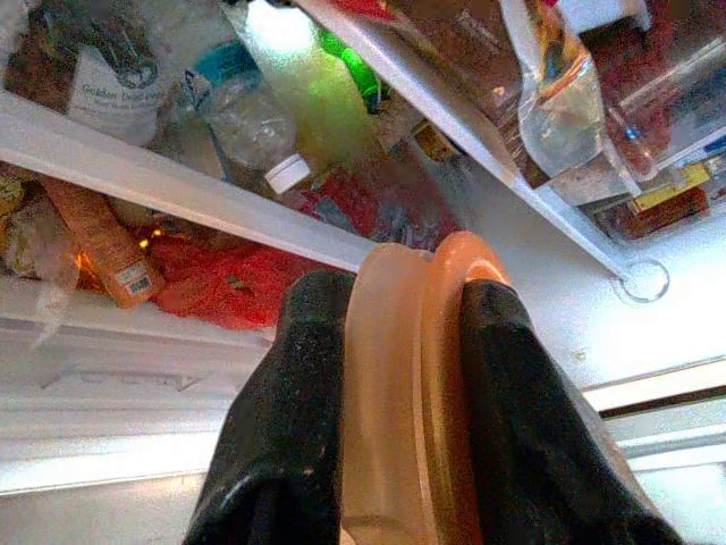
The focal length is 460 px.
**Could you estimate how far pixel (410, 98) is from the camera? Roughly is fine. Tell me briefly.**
Roughly 22 cm.

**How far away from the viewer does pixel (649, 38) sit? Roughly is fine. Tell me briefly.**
I'd say 27 cm.

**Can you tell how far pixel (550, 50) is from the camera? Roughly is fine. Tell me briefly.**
Maybe 21 cm.

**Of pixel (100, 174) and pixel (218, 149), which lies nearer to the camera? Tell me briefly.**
The closer one is pixel (100, 174).

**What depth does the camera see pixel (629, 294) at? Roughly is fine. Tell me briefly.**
That's 53 cm.

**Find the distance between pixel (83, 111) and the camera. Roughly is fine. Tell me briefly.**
I'd say 27 cm.

